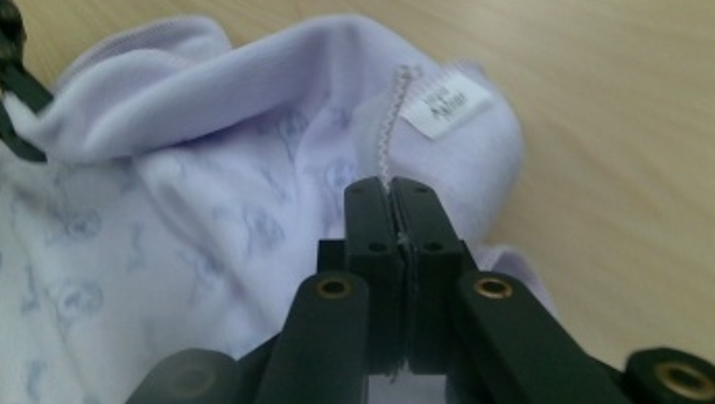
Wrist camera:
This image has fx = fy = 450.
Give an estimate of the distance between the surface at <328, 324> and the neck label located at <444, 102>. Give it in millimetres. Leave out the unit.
150
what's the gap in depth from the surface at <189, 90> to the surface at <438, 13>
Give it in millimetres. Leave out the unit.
85
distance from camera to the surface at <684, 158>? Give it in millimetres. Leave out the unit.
203
